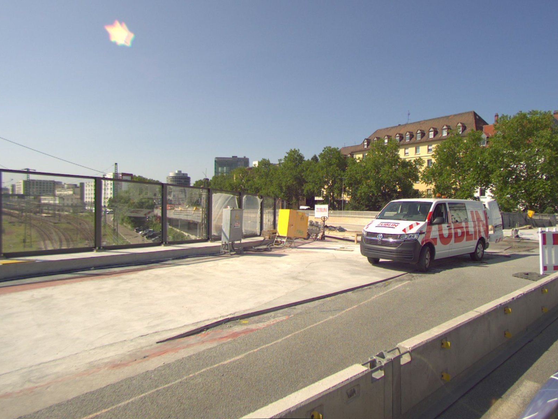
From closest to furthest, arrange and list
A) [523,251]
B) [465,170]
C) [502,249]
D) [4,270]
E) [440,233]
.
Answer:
1. [4,270]
2. [440,233]
3. [523,251]
4. [502,249]
5. [465,170]

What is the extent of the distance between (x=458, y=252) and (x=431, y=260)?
55.5 inches

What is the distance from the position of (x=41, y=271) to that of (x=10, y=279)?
2.14 ft

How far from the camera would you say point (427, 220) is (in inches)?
363

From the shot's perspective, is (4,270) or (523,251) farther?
(523,251)

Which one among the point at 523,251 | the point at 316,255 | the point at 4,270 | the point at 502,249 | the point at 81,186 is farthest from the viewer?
the point at 502,249

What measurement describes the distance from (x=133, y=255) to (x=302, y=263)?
4486mm

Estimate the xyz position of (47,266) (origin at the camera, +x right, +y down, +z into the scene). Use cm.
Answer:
(-490, 117, 741)

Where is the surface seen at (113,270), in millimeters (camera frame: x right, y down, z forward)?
(-3768, 1330, 7988)

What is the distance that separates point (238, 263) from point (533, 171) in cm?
5366

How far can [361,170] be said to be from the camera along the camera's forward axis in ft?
231

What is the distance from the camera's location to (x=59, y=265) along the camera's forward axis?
7564mm

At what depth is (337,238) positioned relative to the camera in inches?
800

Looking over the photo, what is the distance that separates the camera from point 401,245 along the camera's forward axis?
8.96 m

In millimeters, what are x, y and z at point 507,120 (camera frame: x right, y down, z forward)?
(34225, -12856, 51202)

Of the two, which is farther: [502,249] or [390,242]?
[502,249]

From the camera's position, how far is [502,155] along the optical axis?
49.1 metres

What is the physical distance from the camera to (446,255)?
387 inches

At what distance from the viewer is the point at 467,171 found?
184 feet

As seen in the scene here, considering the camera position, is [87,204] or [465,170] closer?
[87,204]

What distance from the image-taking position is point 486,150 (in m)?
57.3

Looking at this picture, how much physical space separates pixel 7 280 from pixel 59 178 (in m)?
2.47

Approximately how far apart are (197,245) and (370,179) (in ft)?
210
